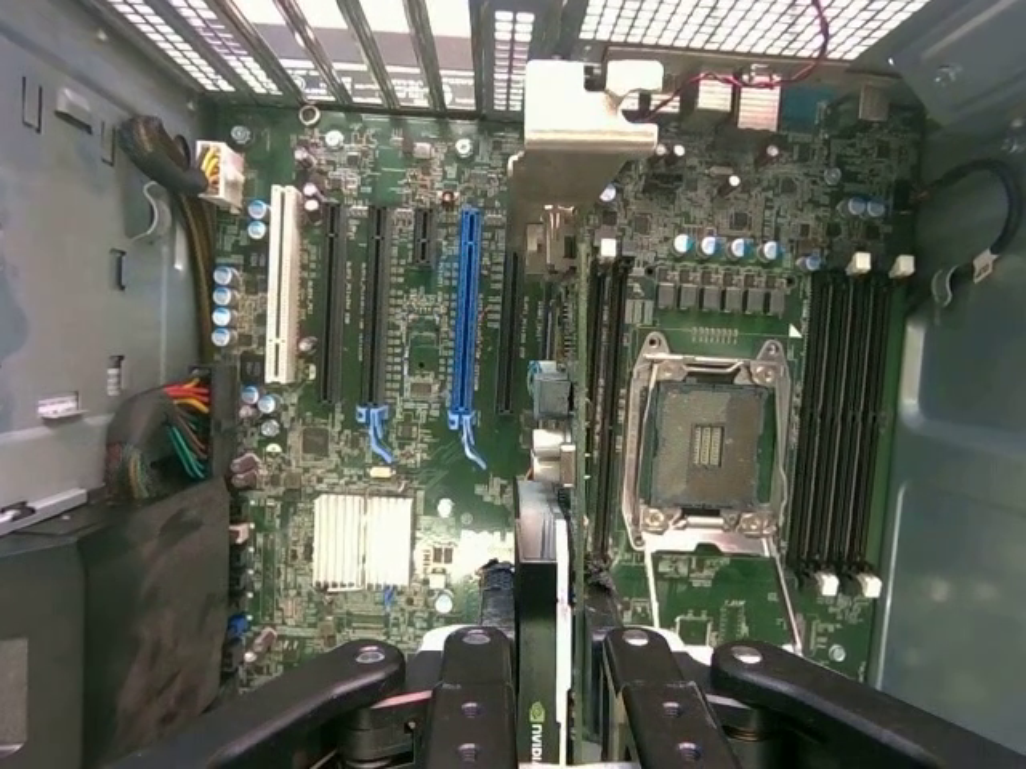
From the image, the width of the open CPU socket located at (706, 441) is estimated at 7.6 cm.
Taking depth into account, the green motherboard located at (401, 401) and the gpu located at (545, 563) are 17.7 cm apart.
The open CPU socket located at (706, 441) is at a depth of 29.7 cm.
